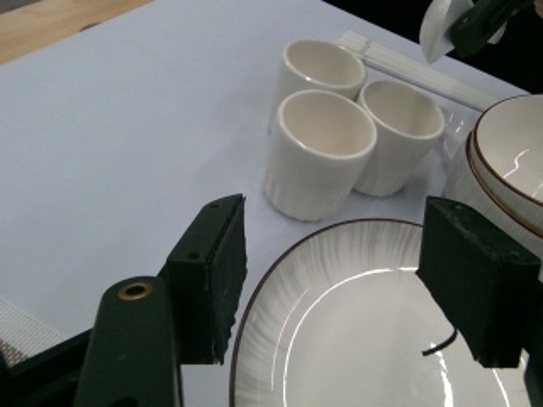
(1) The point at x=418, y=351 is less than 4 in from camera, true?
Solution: No.
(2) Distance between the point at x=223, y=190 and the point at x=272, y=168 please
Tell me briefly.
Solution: The point at x=223, y=190 and the point at x=272, y=168 sit about 1.7 in from each other.
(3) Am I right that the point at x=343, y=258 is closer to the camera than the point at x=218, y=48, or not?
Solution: Yes.
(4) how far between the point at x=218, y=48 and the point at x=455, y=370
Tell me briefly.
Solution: As the crow flies, the point at x=218, y=48 to the point at x=455, y=370 is 13.3 in.
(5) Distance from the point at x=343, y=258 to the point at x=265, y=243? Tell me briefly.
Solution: From the point at x=265, y=243 to the point at x=343, y=258 it is 2.1 in.
